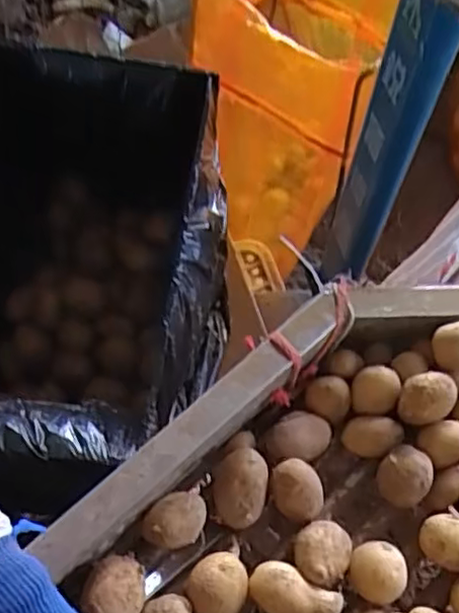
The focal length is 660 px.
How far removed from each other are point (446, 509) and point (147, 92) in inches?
20.32

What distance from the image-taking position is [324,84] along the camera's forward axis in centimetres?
91.7

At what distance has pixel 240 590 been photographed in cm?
39.7

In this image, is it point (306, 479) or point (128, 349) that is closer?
point (306, 479)

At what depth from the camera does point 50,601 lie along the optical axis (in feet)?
1.080

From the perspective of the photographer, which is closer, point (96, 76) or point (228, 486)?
point (228, 486)

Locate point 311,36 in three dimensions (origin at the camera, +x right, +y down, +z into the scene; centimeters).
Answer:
(14.1, -46.0, 123.9)

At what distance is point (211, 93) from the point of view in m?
0.695

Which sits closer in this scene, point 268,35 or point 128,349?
point 128,349

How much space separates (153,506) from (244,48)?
747mm

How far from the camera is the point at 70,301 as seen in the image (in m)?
0.783

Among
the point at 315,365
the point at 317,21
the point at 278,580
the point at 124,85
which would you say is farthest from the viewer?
the point at 317,21

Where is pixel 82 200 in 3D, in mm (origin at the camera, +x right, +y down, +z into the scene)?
(-192, -134, 886)

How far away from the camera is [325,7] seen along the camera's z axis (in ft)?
3.784

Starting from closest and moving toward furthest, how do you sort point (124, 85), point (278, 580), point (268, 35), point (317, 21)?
point (278, 580)
point (124, 85)
point (268, 35)
point (317, 21)

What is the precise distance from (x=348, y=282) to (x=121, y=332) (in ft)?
1.177

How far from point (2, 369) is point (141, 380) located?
0.177 m

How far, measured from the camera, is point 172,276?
0.586 meters

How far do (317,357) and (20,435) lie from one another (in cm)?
24.1

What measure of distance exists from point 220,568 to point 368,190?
18.35 inches

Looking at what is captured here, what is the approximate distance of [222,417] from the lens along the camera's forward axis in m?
0.434

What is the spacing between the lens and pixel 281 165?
4.374 feet

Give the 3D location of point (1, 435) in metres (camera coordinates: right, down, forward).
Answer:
(-0.182, 0.103, 0.514)
